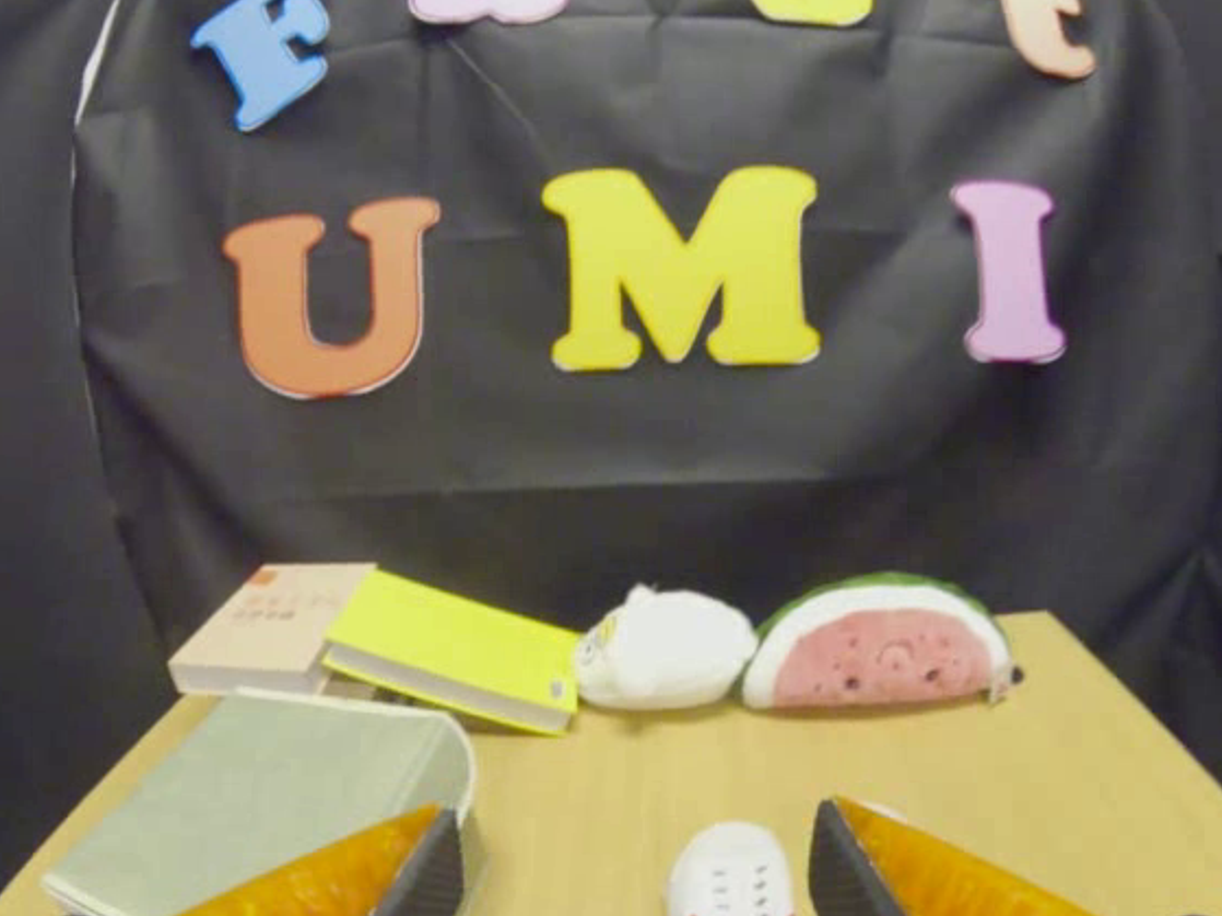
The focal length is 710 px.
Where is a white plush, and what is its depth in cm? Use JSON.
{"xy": [667, 648], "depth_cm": 68.6}
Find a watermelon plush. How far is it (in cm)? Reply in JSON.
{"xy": [879, 646], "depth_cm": 66.9}
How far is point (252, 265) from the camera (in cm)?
79.7
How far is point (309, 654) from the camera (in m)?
0.594
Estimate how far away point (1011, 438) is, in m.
0.898
